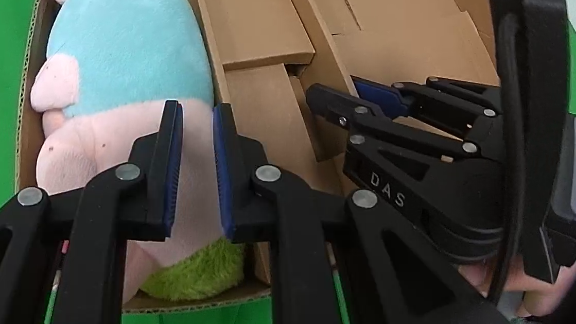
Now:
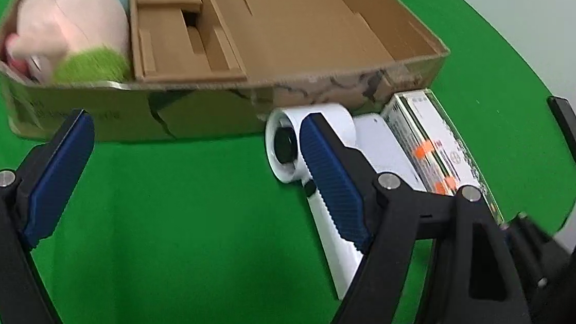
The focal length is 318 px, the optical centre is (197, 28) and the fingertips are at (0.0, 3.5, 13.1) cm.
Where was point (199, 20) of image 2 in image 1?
[304, 70]
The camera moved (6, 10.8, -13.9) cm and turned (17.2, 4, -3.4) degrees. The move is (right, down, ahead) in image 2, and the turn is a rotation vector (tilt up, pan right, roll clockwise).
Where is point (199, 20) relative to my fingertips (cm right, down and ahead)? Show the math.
Match in image 1: (304, 70)
Lens distortion: small
Corrected for the turn = (304, 70) rotated by (-17.2, -4, 3.4) degrees = (283, 179)
Shift in y = 179 − 20 = 159 px
Pixels from centre = 179 − 28 = 151 px
Depth = (focal length × move down − pixels from centre × move ahead) / shift = (318 × 10.8 − 151 × (-13.9)) / 159 = (3434.4 − (-2098.9)) / 159 = 5533.3 / 159 = 34.8 cm
Right of the camera = (x − centre x) × depth / focal length = (199 − 197) × 34.8 / 318 = 0.2 cm
Down from the camera = (y − centre y) × depth / focal length = (20 − 28) × 34.8 / 318 = -0.9 cm
From the fingertips = (right, down, depth) − fingertips = (0.2, -0.9, 34.8) − (0.0, 3.5, 13.1) = (0.2, -4.4, 21.7) cm
Between the fingers? no
